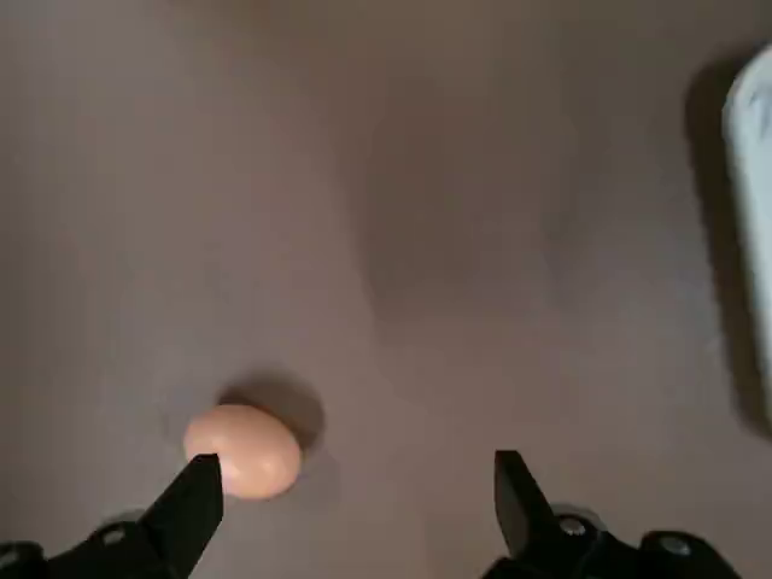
**Question:** left/right distance from the fingertips to the egg @ <244, 449>
Reply in plain English.
**Answer:** The horizontal offset in the image from the tool tip to the egg @ <244, 449> is 2.4 inches to the left.

**Question:** Distance from the jaw tips to the egg @ <244, 449> along the approach axis? Reply in plain English.
**Answer:** Along the tool axis, the egg @ <244, 449> sits beyond the tool tip by 2.5 inches.

